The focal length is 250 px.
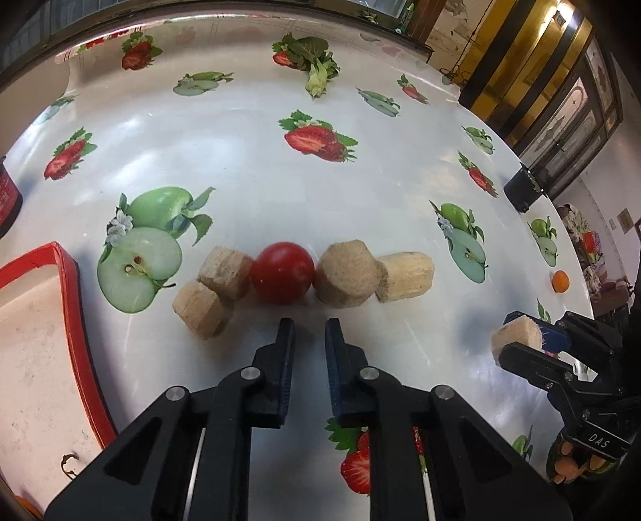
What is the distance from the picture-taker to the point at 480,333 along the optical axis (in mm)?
162

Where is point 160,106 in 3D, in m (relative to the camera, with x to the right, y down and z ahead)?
(-0.167, -0.177, 0.202)

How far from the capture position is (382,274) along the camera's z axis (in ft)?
0.455

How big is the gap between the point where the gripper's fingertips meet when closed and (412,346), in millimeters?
71

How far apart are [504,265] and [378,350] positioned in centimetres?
20.2

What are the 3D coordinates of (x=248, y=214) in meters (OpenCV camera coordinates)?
(-0.039, -0.032, 0.159)

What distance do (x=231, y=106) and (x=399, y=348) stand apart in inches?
10.90

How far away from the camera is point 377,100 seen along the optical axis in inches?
12.63

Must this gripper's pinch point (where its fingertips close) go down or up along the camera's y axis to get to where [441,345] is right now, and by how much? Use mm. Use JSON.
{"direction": "down", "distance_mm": 23}

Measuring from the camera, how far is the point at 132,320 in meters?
0.110

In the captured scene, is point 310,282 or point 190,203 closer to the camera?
point 310,282

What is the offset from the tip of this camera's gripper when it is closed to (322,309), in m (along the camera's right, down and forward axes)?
(0.009, -0.008, 0.010)

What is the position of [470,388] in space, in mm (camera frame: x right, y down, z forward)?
(121, 93, 137)

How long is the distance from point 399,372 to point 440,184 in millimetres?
212

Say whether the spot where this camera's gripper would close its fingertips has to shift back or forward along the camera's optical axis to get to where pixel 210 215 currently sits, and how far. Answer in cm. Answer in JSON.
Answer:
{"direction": "forward", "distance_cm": 2.1}

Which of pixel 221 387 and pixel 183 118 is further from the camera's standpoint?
pixel 183 118

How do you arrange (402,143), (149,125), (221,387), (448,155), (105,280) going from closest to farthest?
(221,387), (105,280), (149,125), (402,143), (448,155)

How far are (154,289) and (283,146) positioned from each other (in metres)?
0.157

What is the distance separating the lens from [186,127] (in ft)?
0.625

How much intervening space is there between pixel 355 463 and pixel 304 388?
56 mm

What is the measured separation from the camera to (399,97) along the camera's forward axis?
0.366 metres

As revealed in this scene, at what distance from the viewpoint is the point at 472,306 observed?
0.563 feet

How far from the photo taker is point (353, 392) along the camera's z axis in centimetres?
7.3

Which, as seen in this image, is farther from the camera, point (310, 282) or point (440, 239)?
point (440, 239)

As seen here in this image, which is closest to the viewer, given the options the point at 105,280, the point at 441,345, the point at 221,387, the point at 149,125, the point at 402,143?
the point at 221,387

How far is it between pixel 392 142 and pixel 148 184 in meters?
0.258

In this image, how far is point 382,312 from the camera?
0.491 feet
